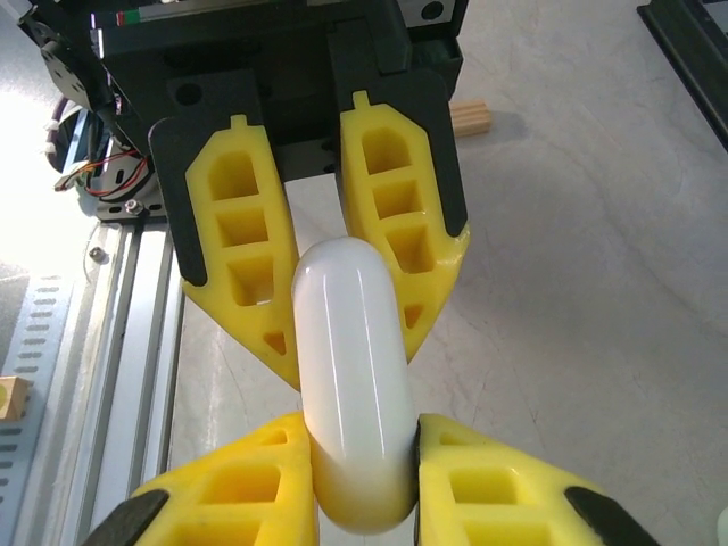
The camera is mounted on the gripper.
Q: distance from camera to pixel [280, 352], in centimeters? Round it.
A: 10
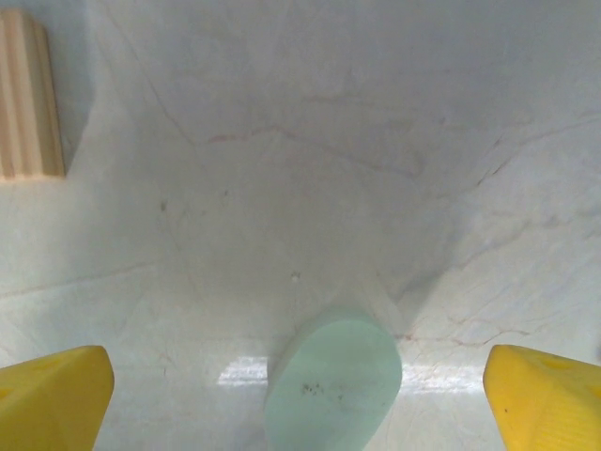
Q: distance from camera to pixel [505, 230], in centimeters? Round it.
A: 15
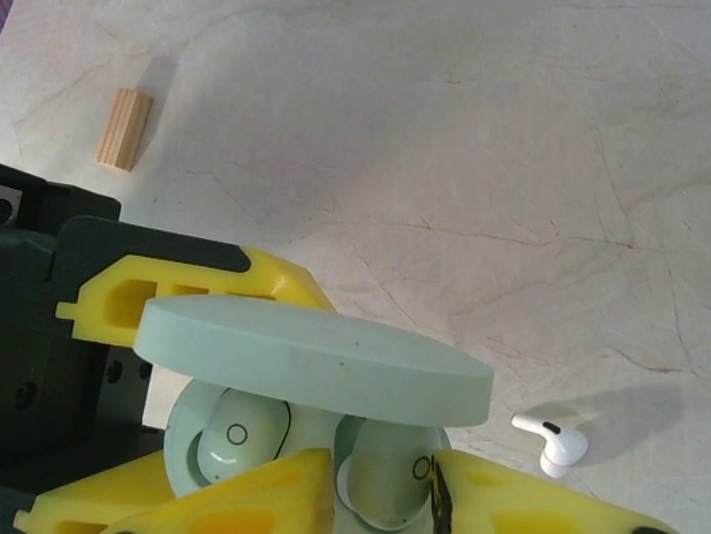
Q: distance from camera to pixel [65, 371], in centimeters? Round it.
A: 14
